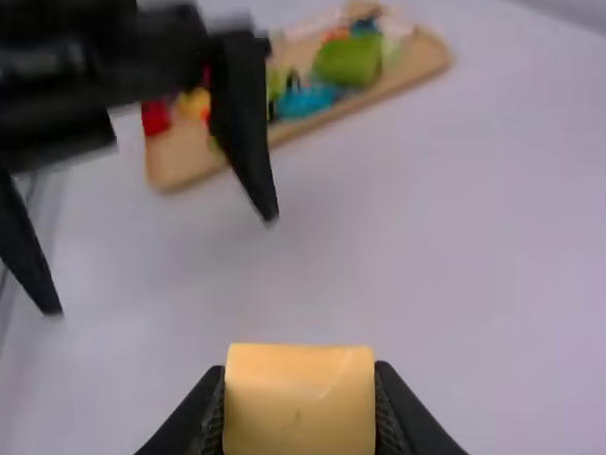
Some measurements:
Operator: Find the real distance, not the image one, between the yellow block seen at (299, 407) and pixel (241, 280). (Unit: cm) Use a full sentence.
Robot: Taking depth into account, the yellow block seen at (299, 407) and pixel (241, 280) are 25.8 cm apart.
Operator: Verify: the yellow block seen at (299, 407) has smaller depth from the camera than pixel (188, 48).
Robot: Yes
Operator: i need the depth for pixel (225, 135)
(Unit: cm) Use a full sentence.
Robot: In camera coordinates, pixel (225, 135) has a depth of 20.5 cm.
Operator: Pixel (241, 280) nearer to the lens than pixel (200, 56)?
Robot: No
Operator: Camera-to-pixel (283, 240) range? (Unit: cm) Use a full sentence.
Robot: Pixel (283, 240) has a depth from the camera of 35.2 cm.
